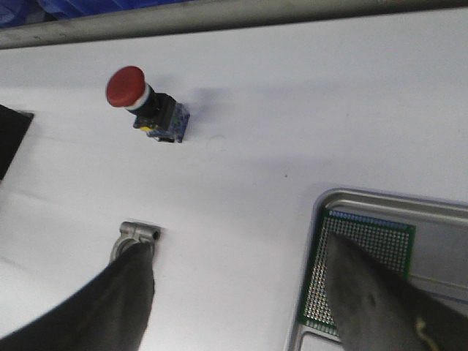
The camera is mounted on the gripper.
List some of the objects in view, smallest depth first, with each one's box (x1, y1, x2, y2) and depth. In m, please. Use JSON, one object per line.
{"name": "metal tray", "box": [287, 189, 468, 351], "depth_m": 0.221}
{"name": "green perforated circuit board", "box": [297, 209, 415, 336], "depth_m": 0.236}
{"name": "bottle with red cap", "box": [106, 66, 189, 143], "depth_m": 0.321}

